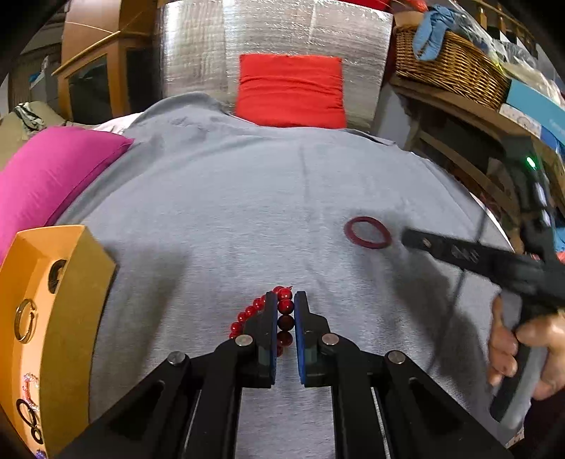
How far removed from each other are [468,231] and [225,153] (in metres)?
0.475

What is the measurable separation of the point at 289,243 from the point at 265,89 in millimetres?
678

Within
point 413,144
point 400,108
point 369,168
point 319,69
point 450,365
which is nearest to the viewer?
point 450,365

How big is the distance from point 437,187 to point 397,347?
1.271 ft

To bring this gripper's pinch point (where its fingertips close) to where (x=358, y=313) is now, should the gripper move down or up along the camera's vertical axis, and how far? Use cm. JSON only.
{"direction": "down", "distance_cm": 2.6}

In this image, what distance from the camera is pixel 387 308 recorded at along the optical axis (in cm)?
17.5

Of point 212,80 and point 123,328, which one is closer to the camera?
point 123,328

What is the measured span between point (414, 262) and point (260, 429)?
226mm

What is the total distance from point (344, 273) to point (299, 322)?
122 millimetres

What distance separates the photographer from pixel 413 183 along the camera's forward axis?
36.6 cm

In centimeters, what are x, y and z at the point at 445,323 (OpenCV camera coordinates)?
(16.4, 8.1, 16.3)

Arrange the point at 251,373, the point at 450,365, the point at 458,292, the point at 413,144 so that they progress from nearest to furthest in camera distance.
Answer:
the point at 251,373 → the point at 450,365 → the point at 458,292 → the point at 413,144

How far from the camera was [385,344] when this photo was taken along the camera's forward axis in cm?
15.1

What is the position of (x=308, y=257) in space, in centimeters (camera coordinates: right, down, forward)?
(2.6, 1.5, 21.1)

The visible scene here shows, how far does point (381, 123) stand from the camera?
864 millimetres

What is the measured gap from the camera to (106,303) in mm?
157

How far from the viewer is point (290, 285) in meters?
0.189

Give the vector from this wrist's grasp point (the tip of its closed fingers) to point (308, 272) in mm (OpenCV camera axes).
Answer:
(25, -8, 69)

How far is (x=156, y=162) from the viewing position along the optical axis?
36.4cm

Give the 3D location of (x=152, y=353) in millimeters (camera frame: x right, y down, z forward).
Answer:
(-105, 89, 136)

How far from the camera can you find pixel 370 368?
0.063 metres

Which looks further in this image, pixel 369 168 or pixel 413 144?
pixel 413 144

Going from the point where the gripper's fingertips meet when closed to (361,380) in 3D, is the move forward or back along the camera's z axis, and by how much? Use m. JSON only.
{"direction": "back", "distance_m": 0.077}

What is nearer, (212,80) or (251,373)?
(251,373)

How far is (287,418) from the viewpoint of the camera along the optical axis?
0.113m

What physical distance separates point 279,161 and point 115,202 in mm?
290

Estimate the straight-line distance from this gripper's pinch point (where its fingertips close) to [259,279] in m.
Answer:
0.066
